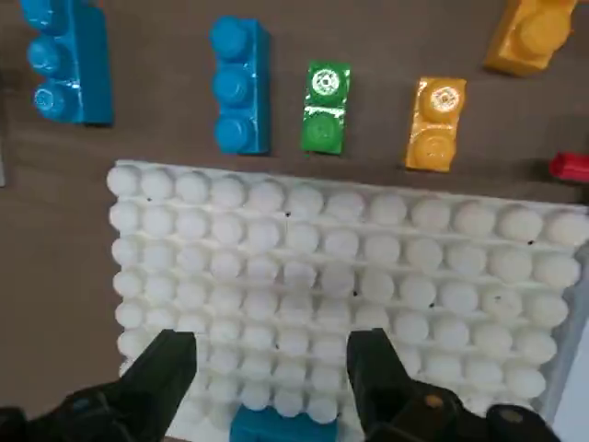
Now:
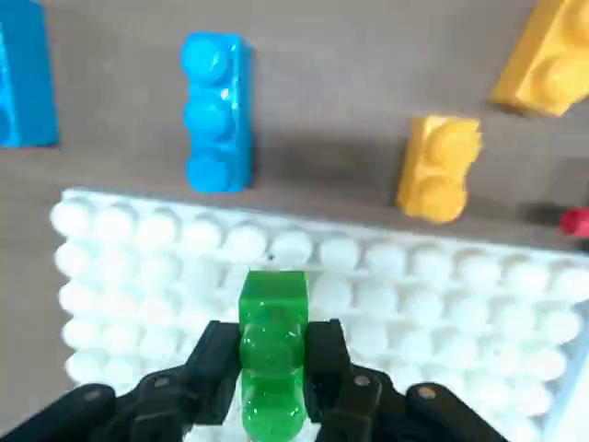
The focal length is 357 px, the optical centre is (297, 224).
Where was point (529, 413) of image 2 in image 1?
[533, 361]
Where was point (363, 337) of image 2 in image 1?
[371, 287]
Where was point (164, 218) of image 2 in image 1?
[196, 178]
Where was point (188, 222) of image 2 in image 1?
[216, 181]
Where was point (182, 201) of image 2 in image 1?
[213, 168]
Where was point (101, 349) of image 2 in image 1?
[144, 299]
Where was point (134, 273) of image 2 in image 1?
[172, 229]
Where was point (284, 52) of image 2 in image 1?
[297, 35]
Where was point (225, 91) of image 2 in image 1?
[246, 65]
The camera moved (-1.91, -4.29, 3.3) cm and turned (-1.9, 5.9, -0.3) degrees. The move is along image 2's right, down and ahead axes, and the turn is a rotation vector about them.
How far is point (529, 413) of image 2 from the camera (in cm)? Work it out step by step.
In image 1: (533, 361)
Lens distortion: small
Corrected for the turn = (533, 361) rotated by (1.9, -5.9, 0.3) degrees = (480, 341)
Disparity in y = 341 - 413 = -72 px
Pixels from centre = 341 - 224 = 117 px
Depth = (focal length · move down - pixels from centre · move ahead) / disparity = (357 · (-4.29) - 117 · 3.3) / (-72) = (-1531.53 - 386.1) / (-72) = -1917.63 / (-72) = 26.6 cm
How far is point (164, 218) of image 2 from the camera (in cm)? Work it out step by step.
In image 1: (196, 178)
Lens distortion: small
Corrected for the turn = (196, 178) rotated by (1.9, -5.9, 0.3) degrees = (155, 163)
Disparity in y = 163 - 218 = -55 px
Pixels from centre = 163 - 224 = -61 px
Depth = (focal length · move down - pixels from centre · move ahead) / disparity = (357 · (-4.29) - (-61) · 3.3) / (-55) = (-1531.53 - (-201.3)) / (-55) = -1330.23 / (-55) = 24.2 cm
